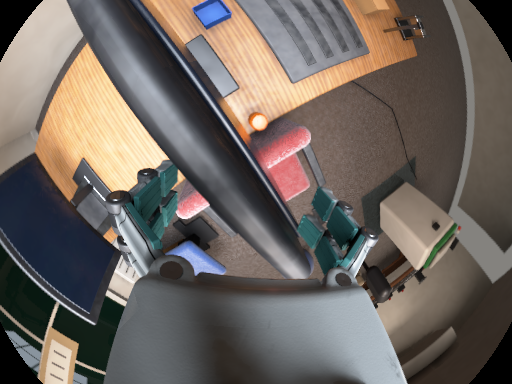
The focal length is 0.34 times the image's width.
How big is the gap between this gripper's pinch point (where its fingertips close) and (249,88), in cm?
53.8

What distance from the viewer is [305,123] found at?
1.376 m

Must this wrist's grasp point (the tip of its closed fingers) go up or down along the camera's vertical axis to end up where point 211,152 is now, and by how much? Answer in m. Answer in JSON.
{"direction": "up", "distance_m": 0.025}

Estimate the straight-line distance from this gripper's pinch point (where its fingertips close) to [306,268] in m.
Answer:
0.095

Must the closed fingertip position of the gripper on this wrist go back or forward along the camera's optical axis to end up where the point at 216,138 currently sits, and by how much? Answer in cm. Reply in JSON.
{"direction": "back", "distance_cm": 5.8}

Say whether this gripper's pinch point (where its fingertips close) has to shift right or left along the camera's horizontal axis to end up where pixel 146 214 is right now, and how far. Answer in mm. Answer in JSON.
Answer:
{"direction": "left", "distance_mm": 54}

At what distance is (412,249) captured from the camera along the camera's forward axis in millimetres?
1458

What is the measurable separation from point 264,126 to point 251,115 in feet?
0.199

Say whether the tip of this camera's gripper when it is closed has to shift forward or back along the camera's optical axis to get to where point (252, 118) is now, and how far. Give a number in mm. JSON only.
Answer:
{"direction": "forward", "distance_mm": 371}

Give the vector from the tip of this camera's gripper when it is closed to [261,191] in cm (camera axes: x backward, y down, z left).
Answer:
(1.4, -0.5, -1.3)

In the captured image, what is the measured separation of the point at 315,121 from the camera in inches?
54.17

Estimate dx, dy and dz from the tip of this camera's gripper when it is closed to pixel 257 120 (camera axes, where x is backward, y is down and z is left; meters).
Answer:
(-0.372, -0.233, -0.013)

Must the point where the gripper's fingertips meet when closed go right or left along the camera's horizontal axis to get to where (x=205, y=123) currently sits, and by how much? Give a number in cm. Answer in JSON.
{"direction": "left", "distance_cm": 1.8}

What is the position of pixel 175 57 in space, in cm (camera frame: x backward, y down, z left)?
(-7.7, -8.4, 5.0)

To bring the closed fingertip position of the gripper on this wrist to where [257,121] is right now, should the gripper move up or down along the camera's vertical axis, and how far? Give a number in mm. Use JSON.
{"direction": "up", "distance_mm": 230}

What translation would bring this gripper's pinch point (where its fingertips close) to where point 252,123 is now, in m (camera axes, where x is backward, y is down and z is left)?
(-0.375, -0.224, 0.003)

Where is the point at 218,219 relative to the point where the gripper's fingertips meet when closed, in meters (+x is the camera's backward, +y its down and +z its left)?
(-0.781, 0.146, 0.198)

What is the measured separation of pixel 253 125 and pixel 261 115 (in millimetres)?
42

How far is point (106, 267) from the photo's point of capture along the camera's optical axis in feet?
1.545

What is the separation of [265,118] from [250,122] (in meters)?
0.050
